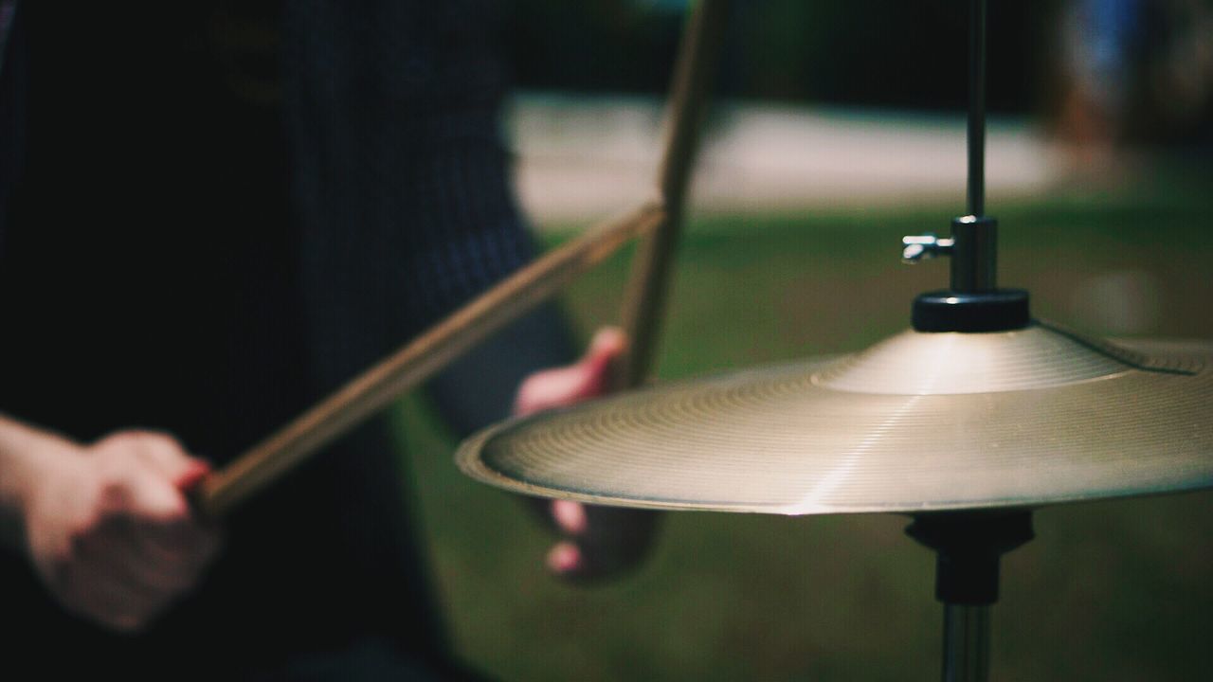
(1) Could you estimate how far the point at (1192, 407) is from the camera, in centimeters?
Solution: 94.8 centimetres
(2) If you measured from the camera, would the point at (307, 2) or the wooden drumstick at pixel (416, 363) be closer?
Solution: The wooden drumstick at pixel (416, 363)
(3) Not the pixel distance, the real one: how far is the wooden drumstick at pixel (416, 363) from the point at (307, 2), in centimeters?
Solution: 30.1 centimetres
